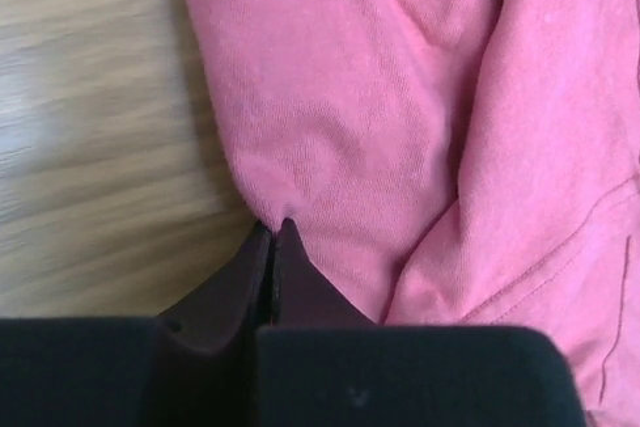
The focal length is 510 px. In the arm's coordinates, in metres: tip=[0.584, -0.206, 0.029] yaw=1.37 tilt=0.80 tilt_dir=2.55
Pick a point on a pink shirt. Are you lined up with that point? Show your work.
Pink shirt: pixel (454, 37)
Going straight down, the gripper lands at: (272, 227)
Gap right in the image ~ 0.058 m
Gap up in the image ~ 0.056 m
Image right, in the arm's axes = (cos(yaw), sin(yaw)) = (cos(1.37), sin(1.37)) = (0.199, 0.980)
Image up, in the arm's axes = (-sin(yaw), cos(yaw)) = (-0.980, 0.199)
Move = gap right * image right + gap up * image up = 0.058 * (0.199, 0.980) + 0.056 * (-0.980, 0.199) = (-0.043, 0.068) m
Target = tip + move = (0.584, -0.206) + (-0.043, 0.068) = (0.541, -0.138) m
Length of the move = sqrt((-0.043)**2 + 0.068**2) = 0.080 m
Lined up (within 0.02 m)? 0.080 >= 0.02, so no
